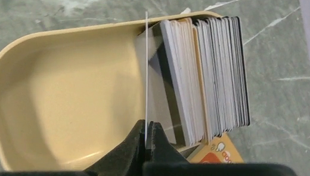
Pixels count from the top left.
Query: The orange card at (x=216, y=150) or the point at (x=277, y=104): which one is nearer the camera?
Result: Pretty sure it's the orange card at (x=216, y=150).
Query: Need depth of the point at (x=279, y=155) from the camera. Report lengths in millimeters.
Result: The depth is 316 millimeters.
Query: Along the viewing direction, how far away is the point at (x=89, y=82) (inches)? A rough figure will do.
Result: It's 8 inches away.
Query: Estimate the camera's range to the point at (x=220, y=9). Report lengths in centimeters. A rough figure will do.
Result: The depth is 26 centimeters.
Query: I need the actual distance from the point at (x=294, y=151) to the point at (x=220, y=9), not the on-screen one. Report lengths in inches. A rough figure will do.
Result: 8 inches
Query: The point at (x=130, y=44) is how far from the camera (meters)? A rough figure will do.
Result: The depth is 0.22 meters.
